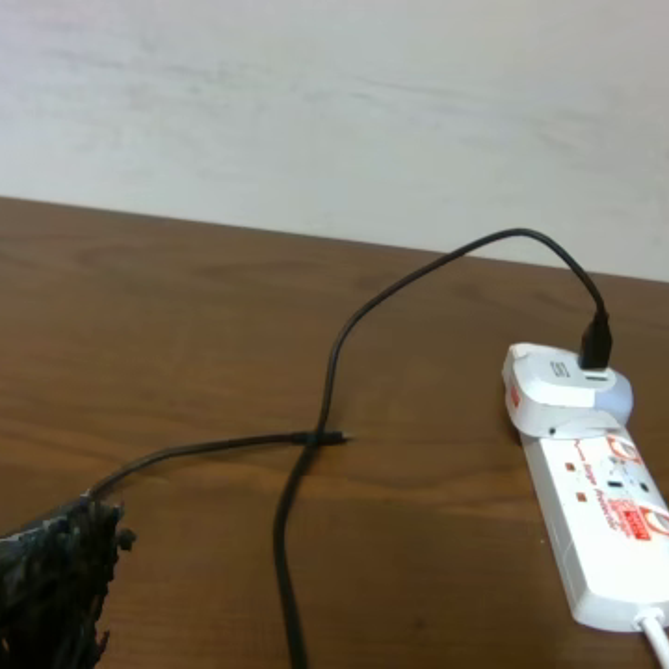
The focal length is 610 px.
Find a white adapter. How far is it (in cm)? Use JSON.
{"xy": [636, 588], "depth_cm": 26.2}
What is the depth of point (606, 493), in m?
0.304
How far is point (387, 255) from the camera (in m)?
0.582
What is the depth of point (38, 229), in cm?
53.1
